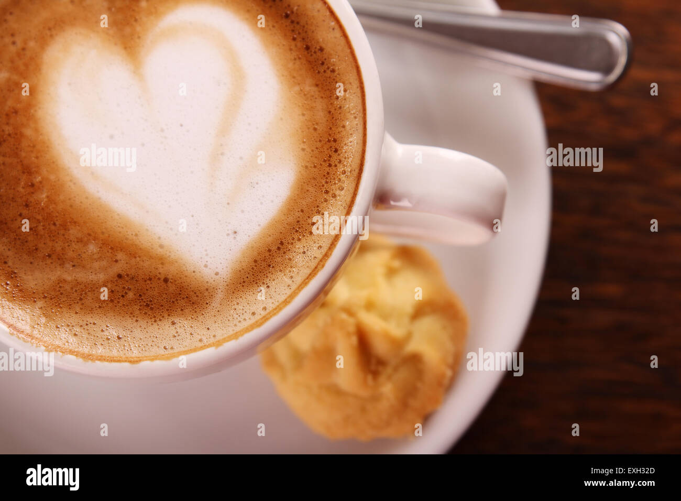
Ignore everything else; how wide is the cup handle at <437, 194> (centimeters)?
2.4 centimeters.

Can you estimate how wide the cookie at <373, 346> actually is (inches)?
1.9 inches.

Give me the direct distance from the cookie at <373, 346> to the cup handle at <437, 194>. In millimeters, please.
56 millimeters.

